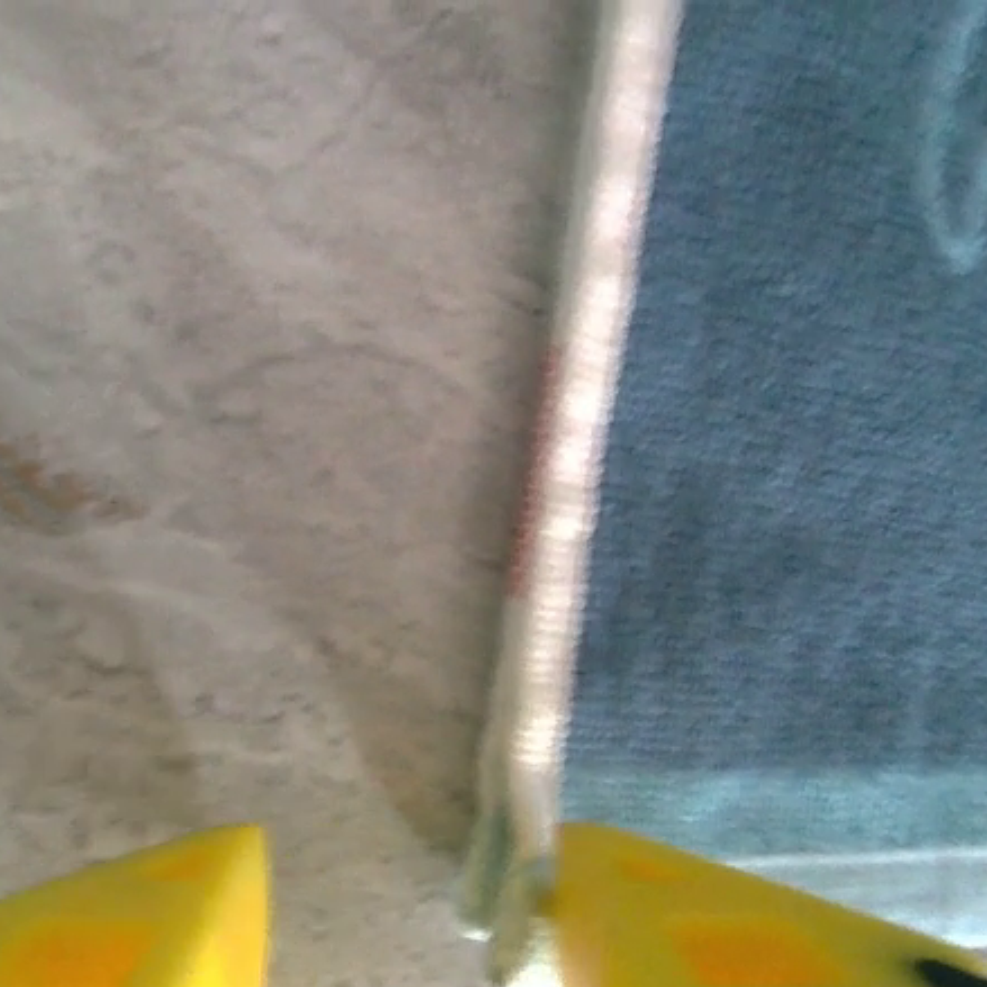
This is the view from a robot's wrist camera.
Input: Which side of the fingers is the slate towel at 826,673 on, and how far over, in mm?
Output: About 58 millimetres to the right.
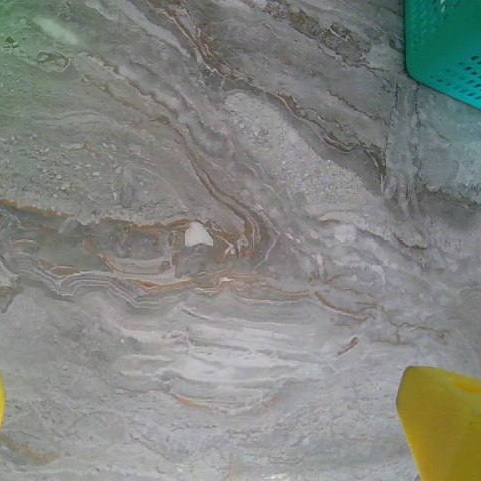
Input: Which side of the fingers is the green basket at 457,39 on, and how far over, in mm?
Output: About 223 millimetres to the right.
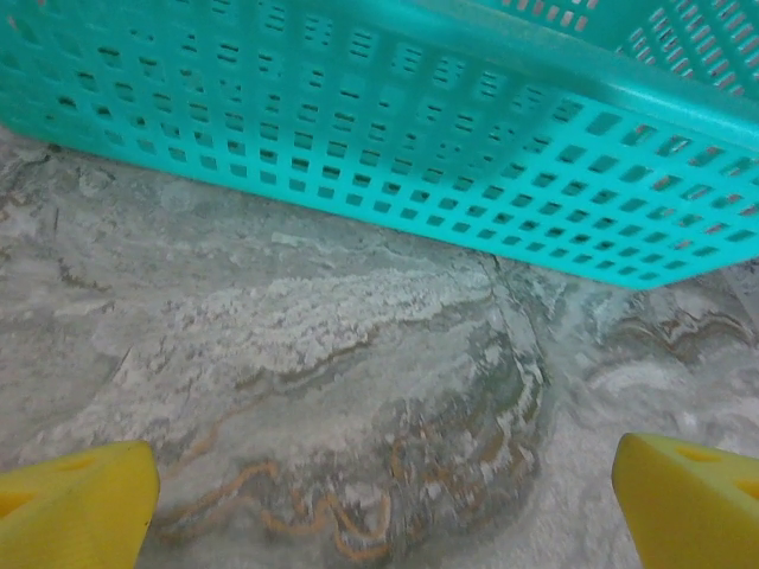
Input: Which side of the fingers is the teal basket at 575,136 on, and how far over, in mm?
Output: About 50 millimetres to the right.
